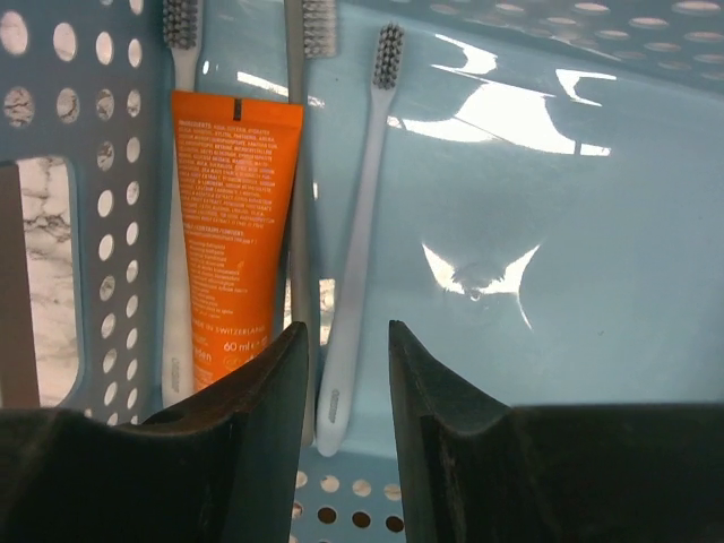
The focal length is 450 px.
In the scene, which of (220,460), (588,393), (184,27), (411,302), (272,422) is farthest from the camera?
(588,393)

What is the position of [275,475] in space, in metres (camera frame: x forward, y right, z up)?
(0.094, -0.019, -0.043)

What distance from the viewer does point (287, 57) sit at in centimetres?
14.9

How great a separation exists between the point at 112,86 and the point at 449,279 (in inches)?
5.38

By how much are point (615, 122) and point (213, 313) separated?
166 mm

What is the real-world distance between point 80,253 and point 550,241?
169 mm

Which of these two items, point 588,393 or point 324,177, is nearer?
point 324,177

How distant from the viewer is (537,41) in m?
0.144

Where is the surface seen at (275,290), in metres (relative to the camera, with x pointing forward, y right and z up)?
(0.171, -0.035, -0.006)

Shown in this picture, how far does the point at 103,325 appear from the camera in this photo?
0.151 m

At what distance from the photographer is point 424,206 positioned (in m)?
0.175

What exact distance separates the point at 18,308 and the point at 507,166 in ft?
0.530

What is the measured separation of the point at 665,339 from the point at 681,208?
6.2 cm

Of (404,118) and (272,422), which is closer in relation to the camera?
(272,422)

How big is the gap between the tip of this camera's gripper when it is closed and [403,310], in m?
0.048

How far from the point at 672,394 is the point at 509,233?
4.78 inches

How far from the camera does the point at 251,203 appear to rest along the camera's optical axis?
155mm

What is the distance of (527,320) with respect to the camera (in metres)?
0.196

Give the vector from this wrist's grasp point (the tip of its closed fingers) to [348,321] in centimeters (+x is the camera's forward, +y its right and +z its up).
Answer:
(4.2, -0.1, -0.1)

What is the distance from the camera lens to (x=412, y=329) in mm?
196

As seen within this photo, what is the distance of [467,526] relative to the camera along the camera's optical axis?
0.048 m

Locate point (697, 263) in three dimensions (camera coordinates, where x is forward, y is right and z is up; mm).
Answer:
(186, 141, 5)

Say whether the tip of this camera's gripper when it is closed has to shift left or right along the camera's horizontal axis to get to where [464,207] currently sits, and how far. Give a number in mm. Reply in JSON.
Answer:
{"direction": "right", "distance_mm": 45}

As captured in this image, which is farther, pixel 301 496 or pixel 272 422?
pixel 301 496

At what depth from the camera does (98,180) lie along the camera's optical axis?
131 mm

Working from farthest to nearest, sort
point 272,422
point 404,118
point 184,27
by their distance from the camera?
point 404,118
point 184,27
point 272,422

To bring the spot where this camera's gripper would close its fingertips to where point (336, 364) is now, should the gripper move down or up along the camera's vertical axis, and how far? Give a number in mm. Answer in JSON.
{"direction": "down", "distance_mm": 21}
